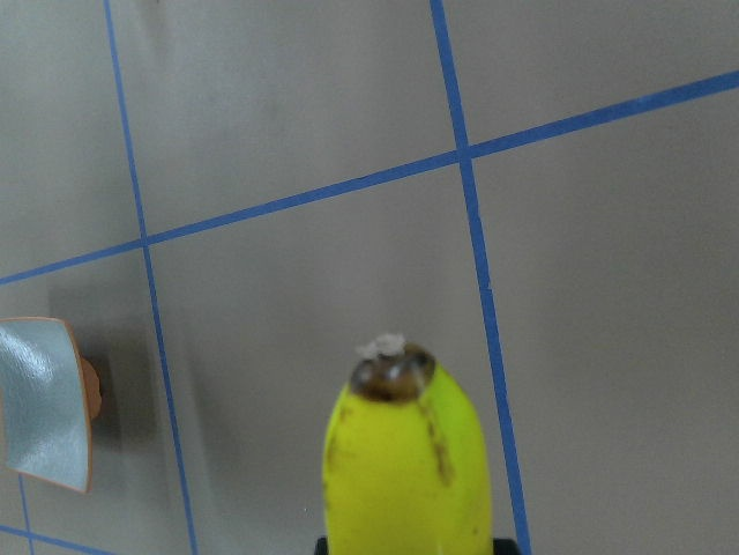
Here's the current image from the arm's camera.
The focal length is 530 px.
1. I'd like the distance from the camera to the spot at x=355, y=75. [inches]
Approx. 18.0 inches
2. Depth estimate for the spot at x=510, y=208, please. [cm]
Approx. 39.6 centimeters
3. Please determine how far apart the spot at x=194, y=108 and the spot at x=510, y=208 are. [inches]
Approx. 14.0 inches
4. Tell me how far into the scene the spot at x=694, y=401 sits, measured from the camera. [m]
Approx. 0.344 meters
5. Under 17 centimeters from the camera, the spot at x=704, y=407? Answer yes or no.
No
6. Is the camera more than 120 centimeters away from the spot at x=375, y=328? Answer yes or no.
No
